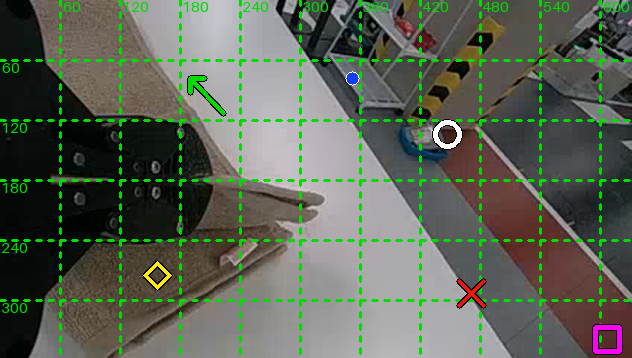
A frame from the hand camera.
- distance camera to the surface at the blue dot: 2.24 m.
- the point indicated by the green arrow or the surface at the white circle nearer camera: The point indicated by the green arrow.
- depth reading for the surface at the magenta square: 1.73 m.
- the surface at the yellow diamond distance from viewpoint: 0.23 m.
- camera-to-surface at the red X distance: 1.53 m.
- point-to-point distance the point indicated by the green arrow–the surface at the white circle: 2.43 m.
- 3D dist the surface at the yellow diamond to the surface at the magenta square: 2.37 m.
